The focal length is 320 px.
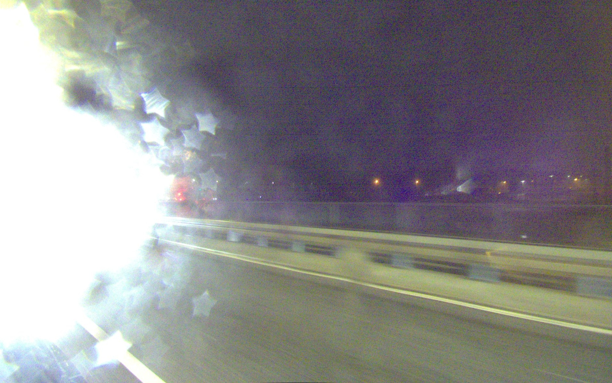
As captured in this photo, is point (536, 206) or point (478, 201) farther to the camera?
point (478, 201)

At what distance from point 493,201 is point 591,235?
1748mm

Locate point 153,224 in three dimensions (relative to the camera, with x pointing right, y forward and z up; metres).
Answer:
(-6.60, 14.23, -1.49)

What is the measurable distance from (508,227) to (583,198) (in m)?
1.40

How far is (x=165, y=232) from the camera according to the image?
12760 millimetres

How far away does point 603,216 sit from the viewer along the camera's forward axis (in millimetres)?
6127

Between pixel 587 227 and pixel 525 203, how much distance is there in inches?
42.2

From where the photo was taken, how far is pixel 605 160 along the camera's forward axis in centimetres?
4421

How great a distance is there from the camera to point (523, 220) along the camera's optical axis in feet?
22.5

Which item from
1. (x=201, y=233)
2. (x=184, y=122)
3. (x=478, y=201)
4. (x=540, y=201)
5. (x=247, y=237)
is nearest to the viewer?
(x=184, y=122)

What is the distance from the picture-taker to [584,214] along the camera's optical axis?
6.25 m

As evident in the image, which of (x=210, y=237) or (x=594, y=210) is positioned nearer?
(x=594, y=210)

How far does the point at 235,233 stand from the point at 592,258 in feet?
25.5

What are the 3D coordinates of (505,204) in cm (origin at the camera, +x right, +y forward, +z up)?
(453, 706, -29)

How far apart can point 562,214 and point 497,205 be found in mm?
1144

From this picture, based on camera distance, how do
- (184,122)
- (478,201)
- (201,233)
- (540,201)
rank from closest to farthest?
(184,122)
(540,201)
(478,201)
(201,233)

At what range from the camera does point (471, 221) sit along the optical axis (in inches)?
298

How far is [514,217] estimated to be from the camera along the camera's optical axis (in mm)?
7032

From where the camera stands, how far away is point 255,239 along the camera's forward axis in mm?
9572

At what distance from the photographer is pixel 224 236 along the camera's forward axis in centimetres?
1066

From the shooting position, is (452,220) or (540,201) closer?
(540,201)

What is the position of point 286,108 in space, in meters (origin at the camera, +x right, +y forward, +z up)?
(-0.12, 2.43, 0.60)

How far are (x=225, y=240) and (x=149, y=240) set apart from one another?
3231mm
